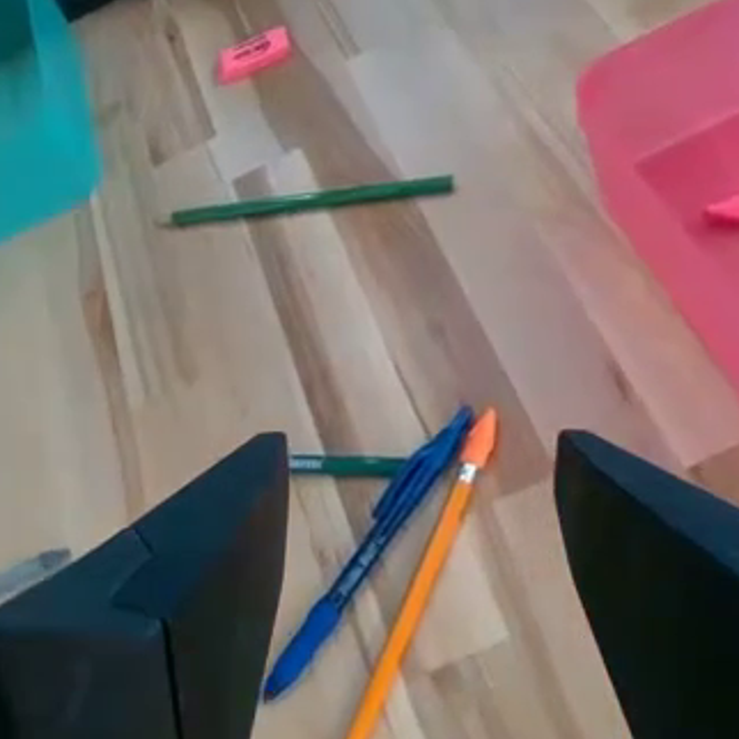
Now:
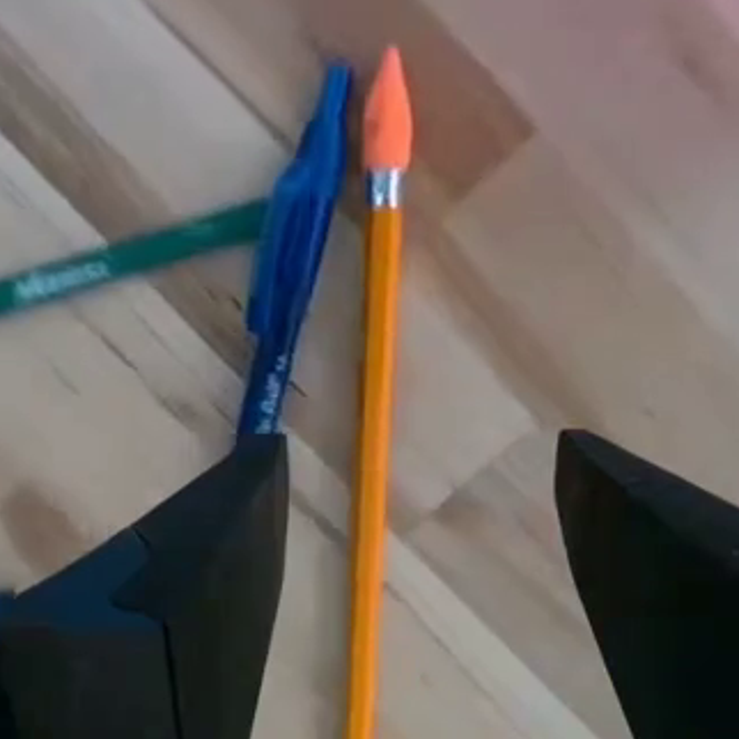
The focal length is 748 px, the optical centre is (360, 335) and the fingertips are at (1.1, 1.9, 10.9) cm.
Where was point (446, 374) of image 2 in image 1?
[466, 587]
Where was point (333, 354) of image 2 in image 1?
[409, 553]
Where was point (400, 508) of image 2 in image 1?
[412, 661]
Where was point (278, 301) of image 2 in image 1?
[392, 506]
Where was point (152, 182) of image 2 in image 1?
[359, 435]
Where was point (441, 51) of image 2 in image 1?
[520, 421]
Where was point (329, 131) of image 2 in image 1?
[450, 435]
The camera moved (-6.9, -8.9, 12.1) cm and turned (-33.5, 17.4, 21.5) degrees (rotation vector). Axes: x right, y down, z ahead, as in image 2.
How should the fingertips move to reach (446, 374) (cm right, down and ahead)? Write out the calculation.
In image 1: (466, 587)
Lens distortion: small
With the camera's turn undone = (466, 587) rotated by (33.5, -17.4, -21.5) degrees = (236, 131)
Disparity in y = 131 - 374 = -243 px
Pixels from centre = 131 - 335 = -204 px
Depth = (focal length * move down - pixels from centre * move ahead) / disparity = (748 * (-8.9) - (-204) * 12.1) / (-243) = (-6657.2 - (-2468.4)) / (-243) = -4188.8 / (-243) = 17.2 cm
Right of the camera = (x - centre x) * depth / focal length = (446 - 360) * 17.2 / 748 = 2.0 cm
Down from the camera = (y - centre y) * depth / focal length = (374 - 335) * 17.2 / 748 = 0.9 cm
Offset = (right, down, depth) - fingertips = (2.0, 0.9, 17.2) - (1.1, 1.9, 10.9) = (0.9, -1.0, 6.3) cm
Is that point where the fingertips would close? no
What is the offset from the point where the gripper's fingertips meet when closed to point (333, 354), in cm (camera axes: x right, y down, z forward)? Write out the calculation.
In image 1: (409, 553)
Lens distortion: small
With the camera's turn undone = (409, 553) rotated by (33.5, -17.4, -21.5) degrees = (170, 121)
Disparity in y = 121 - 354 = -233 px
Pixels from centre = 121 - 335 = -214 px
Depth = (focal length * move down - pixels from centre * move ahead) / disparity = (748 * (-8.9) - (-214) * 12.1) / (-233) = (-6657.2 - (-2589.4)) / (-233) = -4067.8 / (-233) = 17.5 cm
Right of the camera = (x - centre x) * depth / focal length = (333 - 360) * 17.5 / 748 = -0.6 cm
Down from the camera = (y - centre y) * depth / focal length = (354 - 335) * 17.5 / 748 = 0.4 cm
Offset = (right, down, depth) - fingertips = (-0.6, 0.4, 17.5) - (1.1, 1.9, 10.9) = (-1.7, -1.5, 6.6) cm
Is that point where the fingertips would close? no
